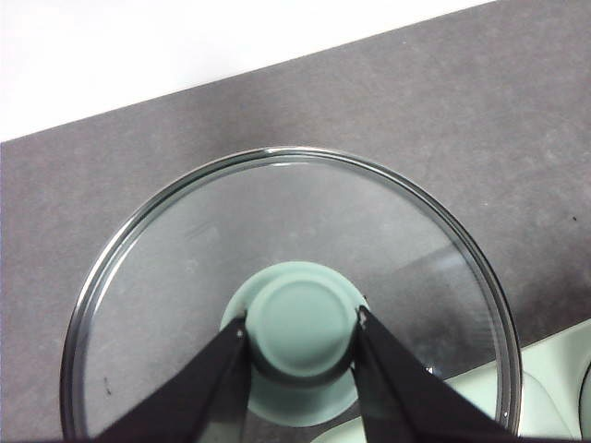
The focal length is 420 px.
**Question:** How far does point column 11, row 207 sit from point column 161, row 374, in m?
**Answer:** That's roughly 0.230 metres.

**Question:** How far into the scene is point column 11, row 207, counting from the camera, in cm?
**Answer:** Its depth is about 41.3 centimetres.

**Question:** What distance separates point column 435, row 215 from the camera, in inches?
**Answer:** The depth is 6.7 inches.

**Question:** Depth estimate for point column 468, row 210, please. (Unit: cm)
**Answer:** I'd estimate 41.3 centimetres.

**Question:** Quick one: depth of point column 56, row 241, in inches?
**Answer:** It's about 15.7 inches away.

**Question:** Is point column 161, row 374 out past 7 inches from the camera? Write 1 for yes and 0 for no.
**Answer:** 1

